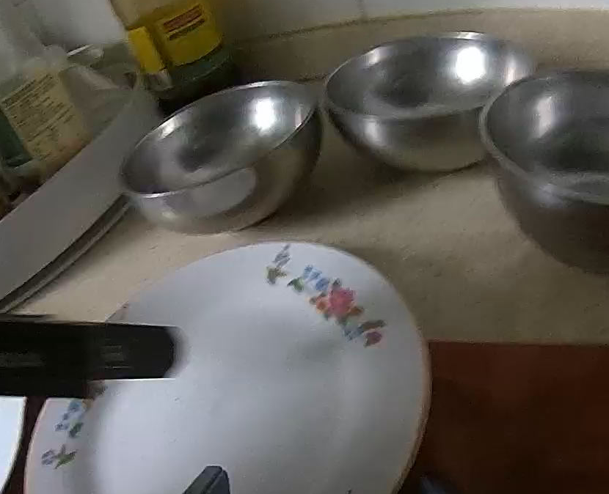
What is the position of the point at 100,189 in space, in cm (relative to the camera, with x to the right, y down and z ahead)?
(-12.9, -4.1, 33.4)

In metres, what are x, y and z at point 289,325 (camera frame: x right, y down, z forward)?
(-0.006, 0.030, 0.210)

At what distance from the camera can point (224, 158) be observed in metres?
0.324

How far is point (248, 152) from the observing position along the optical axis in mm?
321

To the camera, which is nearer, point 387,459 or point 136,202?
point 387,459

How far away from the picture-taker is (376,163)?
1.013 ft

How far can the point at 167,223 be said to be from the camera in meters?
0.271

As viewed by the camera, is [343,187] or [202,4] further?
[202,4]

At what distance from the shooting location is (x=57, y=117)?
0.307 metres

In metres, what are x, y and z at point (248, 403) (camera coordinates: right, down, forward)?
(-0.021, 0.056, 0.191)

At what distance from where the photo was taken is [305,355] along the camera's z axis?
0.648 feet

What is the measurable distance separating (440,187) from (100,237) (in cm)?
21.6

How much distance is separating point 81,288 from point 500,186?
0.236 m

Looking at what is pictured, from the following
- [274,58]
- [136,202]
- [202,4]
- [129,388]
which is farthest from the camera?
[274,58]

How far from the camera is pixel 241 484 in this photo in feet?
0.538

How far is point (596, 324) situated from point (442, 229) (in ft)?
0.286

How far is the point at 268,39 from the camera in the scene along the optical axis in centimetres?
42.9

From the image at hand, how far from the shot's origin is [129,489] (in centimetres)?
17.6

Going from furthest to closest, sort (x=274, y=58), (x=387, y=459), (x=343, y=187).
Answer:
(x=274, y=58) → (x=343, y=187) → (x=387, y=459)

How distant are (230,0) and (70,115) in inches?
7.05

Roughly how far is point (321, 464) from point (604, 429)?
0.088 meters

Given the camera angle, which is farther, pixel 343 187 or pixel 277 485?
pixel 343 187

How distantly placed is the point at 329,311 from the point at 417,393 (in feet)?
0.191
